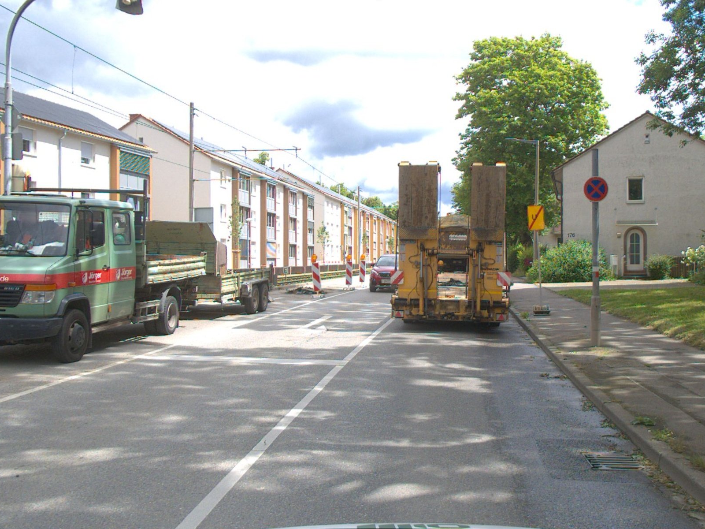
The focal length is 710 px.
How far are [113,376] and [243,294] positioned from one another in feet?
31.4

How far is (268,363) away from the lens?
1060 centimetres

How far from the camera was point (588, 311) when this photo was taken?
18890 millimetres

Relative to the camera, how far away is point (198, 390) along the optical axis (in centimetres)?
844

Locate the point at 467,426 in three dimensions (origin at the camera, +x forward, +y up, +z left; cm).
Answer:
(678, -148, -110)

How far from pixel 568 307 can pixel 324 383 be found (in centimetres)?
1336

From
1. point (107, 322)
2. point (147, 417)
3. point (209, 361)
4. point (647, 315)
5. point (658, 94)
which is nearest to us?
point (147, 417)

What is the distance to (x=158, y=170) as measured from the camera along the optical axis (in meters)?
55.6

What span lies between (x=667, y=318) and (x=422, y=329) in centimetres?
503

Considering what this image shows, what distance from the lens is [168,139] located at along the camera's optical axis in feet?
182

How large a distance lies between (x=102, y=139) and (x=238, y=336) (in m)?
33.0

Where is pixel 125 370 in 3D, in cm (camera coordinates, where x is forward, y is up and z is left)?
(989, -139, 311)

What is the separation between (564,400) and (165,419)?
434cm

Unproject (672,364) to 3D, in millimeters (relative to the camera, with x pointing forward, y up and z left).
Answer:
(9629, -1304, -4385)

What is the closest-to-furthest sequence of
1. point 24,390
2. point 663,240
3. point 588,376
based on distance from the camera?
1. point 24,390
2. point 588,376
3. point 663,240

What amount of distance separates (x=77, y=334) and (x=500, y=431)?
6.52 metres

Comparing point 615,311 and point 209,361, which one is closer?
point 209,361

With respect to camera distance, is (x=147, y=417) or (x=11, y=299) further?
(x=11, y=299)

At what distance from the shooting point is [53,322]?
32.7 feet

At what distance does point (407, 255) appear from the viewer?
15.0 metres

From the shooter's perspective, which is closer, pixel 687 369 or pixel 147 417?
pixel 147 417

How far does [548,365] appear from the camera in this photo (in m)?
10.8

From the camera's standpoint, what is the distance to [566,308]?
65.6 feet
